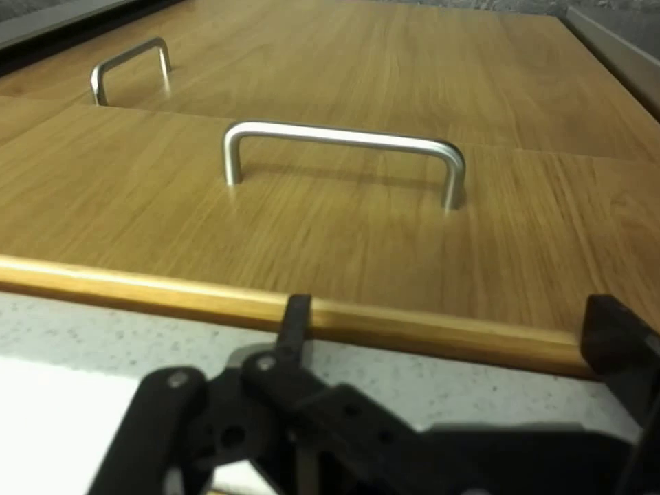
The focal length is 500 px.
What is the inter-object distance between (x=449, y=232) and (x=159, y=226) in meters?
0.117

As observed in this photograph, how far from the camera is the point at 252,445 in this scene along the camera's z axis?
0.385ft

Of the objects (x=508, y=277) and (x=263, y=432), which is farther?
(x=508, y=277)

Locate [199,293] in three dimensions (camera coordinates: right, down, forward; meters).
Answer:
(-0.045, 0.016, 0.175)

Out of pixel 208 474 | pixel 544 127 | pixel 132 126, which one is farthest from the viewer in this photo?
pixel 544 127

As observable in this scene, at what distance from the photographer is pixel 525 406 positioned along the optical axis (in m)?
0.153

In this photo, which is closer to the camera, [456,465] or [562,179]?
[456,465]

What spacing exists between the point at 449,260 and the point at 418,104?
0.248 metres

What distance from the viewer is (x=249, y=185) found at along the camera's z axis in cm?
23.1

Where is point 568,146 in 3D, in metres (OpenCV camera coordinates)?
(0.166, -0.070, 0.345)

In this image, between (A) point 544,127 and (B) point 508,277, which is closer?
(B) point 508,277

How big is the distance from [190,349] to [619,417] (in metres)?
0.136

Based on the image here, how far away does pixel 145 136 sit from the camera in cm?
26.6

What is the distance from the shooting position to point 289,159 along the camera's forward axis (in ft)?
0.829

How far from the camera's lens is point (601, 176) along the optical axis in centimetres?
25.0

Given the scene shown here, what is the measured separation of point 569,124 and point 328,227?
0.270 metres

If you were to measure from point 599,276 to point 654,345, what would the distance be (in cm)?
6.9

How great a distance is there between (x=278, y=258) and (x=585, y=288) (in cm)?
11.3

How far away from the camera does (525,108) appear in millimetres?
409

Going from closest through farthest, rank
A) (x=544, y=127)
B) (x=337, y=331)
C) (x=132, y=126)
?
(x=337, y=331) < (x=132, y=126) < (x=544, y=127)

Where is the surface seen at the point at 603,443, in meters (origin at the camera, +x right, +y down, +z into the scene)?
(0.050, 0.036, 0.091)

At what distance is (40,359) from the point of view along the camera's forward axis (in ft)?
0.548

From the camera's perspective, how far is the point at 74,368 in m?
0.164
